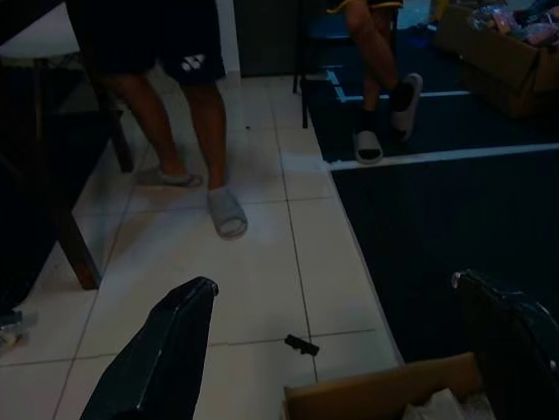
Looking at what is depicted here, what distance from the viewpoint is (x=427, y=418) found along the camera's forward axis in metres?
0.72

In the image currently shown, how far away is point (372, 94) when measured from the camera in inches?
59.11

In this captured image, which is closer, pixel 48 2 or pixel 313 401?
pixel 313 401

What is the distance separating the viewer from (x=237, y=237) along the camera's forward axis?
120.3 centimetres

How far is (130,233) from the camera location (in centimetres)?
123.2

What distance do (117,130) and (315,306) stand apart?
2.987ft

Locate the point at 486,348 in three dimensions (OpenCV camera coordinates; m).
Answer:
(0.047, 0.031, 0.090)

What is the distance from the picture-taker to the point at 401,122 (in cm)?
152.9

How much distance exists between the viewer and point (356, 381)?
0.68 m

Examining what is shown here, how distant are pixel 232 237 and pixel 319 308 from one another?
0.35 meters

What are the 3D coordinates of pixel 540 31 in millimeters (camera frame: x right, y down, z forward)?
(1008, -690, 1561)

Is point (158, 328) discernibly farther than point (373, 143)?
No

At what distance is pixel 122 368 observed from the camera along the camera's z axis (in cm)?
7.3

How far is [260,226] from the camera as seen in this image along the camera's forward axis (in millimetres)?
1233

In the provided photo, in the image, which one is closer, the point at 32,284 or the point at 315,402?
the point at 315,402

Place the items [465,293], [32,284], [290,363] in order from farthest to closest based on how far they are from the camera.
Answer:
[32,284], [290,363], [465,293]

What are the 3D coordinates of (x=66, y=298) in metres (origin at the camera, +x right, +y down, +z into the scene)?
(-0.542, 0.225, 1.054)

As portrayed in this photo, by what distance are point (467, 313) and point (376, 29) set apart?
1451 millimetres

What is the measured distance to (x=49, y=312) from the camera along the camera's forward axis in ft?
3.35

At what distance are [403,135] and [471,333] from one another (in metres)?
1.56

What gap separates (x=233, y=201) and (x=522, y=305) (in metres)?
1.19

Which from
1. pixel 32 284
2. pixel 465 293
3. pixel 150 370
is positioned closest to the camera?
pixel 150 370

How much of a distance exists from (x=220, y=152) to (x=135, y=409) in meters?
1.22
